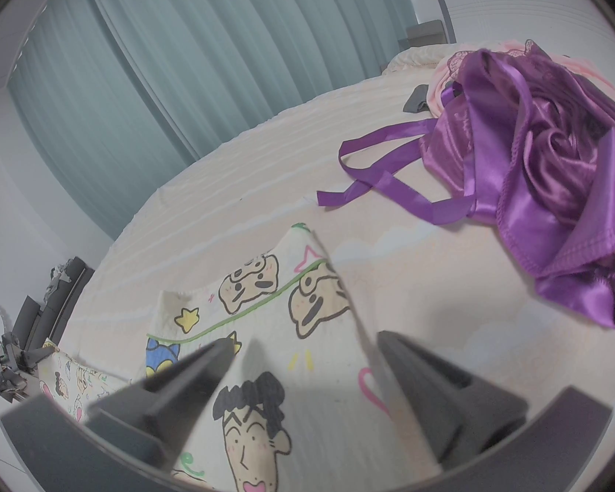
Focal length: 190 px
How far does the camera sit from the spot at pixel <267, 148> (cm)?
38 centimeters

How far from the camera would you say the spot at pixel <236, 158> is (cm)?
46 centimeters

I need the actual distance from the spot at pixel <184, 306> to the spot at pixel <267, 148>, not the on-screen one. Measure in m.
0.36 meters

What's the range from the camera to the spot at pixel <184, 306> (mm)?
134 millimeters

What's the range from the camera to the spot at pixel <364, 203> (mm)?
142 millimeters

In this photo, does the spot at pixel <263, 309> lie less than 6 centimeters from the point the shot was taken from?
No

